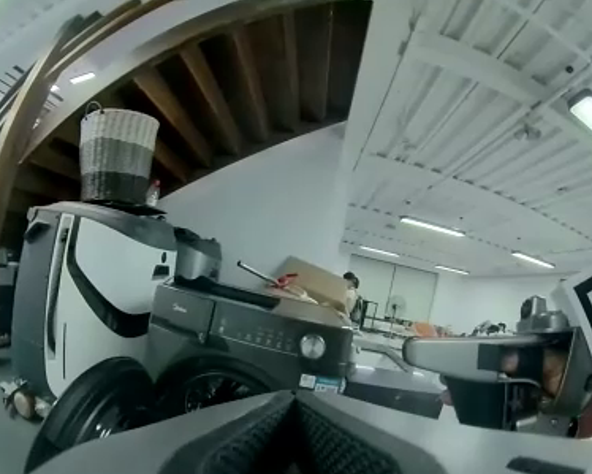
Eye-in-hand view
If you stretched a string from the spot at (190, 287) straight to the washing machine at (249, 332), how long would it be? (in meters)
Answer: 0.25 m
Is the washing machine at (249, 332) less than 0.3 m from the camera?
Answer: no
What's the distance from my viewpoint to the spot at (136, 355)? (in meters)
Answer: 0.80 m
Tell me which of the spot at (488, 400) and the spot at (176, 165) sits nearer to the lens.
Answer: the spot at (488, 400)
